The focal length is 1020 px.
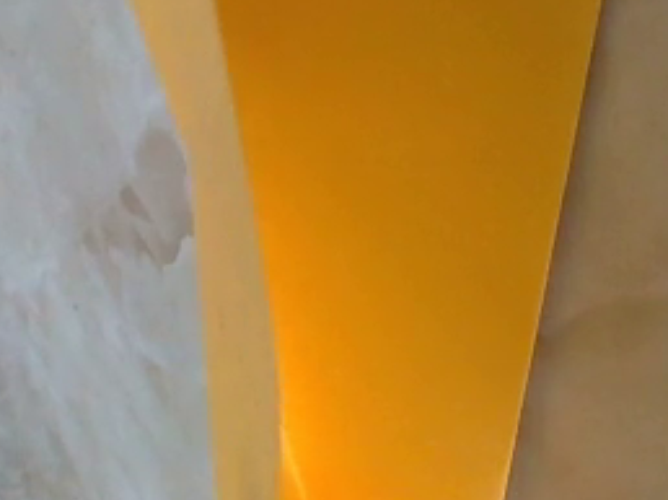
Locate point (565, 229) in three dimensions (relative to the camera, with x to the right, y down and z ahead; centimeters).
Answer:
(2.7, -0.2, 12.1)

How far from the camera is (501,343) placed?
0.432ft

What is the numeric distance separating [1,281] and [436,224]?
0.258 metres

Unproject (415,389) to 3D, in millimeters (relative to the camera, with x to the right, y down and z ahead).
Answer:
(11, 19, 142)

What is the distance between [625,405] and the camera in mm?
123

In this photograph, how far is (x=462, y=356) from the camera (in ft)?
0.444

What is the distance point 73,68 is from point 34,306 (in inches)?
4.72

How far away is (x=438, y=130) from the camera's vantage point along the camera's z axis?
0.122m

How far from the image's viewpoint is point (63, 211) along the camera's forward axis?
27.0 cm

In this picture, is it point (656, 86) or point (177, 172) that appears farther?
point (177, 172)

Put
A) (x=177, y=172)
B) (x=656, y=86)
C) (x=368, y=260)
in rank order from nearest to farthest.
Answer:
1. (x=656, y=86)
2. (x=368, y=260)
3. (x=177, y=172)

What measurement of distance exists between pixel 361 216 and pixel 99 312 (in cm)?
15.4

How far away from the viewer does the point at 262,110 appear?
0.135 m

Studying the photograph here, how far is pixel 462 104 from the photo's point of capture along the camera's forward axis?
0.119 metres

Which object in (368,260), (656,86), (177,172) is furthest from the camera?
(177,172)

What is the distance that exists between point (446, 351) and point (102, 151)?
0.406 ft

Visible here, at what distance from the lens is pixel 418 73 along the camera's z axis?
0.120 metres

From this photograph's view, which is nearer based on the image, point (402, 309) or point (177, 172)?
point (402, 309)

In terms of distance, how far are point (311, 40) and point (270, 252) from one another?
0.032 m

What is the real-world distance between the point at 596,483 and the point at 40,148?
185 millimetres

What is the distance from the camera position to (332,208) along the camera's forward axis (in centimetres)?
13.6

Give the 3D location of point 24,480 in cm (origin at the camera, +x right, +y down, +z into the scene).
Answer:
(-13.5, 10.1, 43.6)
